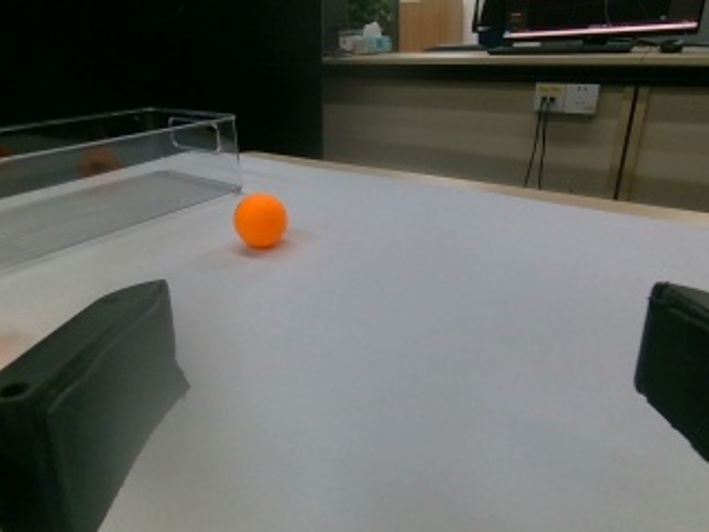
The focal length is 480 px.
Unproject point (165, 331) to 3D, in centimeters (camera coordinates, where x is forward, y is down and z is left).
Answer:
(8.8, 1.2, 3.5)

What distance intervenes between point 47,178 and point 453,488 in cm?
34.2

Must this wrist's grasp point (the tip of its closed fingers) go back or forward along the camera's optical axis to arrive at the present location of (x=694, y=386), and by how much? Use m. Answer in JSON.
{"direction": "back", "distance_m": 0.048}

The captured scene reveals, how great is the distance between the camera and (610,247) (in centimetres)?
33.7

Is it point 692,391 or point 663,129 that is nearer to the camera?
point 692,391

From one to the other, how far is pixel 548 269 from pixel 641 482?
0.17 meters

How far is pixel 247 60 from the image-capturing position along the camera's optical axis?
1080mm

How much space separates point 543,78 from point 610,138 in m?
0.26

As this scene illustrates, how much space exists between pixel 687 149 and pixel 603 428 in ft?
4.50

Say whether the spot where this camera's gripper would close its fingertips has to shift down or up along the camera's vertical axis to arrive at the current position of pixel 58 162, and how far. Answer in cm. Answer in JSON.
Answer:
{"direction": "up", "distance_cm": 8.1}

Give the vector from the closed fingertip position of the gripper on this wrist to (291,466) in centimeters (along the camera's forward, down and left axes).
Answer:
(6.8, 6.9, 3.4)

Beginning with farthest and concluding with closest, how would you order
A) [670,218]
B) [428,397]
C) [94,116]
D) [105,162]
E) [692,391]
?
[94,116], [670,218], [105,162], [428,397], [692,391]

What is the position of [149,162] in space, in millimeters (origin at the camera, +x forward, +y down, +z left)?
(407, -87, 173)

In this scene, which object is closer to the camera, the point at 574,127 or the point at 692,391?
the point at 692,391

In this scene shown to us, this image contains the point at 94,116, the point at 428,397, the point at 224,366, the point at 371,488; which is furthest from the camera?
the point at 94,116

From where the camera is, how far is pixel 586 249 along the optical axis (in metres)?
0.34

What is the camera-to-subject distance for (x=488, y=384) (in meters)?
0.22

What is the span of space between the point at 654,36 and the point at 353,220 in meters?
1.61

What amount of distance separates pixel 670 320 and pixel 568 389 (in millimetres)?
157

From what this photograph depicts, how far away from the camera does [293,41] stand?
1.16m

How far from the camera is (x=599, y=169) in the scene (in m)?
1.39

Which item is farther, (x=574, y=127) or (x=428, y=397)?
(x=574, y=127)

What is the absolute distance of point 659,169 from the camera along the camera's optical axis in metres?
1.31

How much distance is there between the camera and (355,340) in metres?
0.25

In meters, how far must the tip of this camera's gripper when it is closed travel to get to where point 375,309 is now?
0.17

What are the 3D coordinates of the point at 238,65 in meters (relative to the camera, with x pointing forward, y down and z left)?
(1.066, -0.444, 0.257)

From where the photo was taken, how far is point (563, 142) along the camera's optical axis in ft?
4.67
